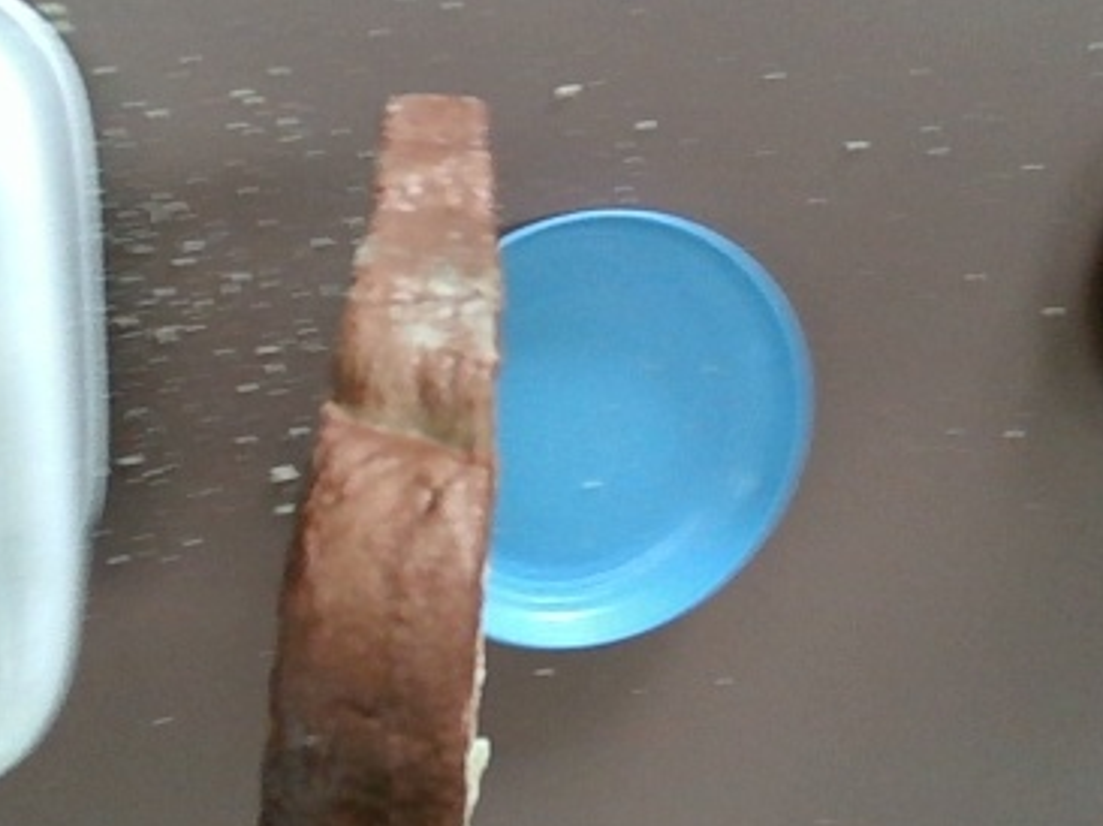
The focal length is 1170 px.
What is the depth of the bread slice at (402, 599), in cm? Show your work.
Real size ~ 1.6 cm
Opposite edges: (285, 587), (479, 607)
Size in the image = sqrt((479 - 285)**2 + (607 - 587)**2) = 195 px
Depth = focal length * real size / size in the image = 1170 * 1.6 / 195 = 9.6 cm
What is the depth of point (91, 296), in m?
0.41
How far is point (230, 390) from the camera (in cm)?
47.0
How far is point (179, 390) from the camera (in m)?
0.47
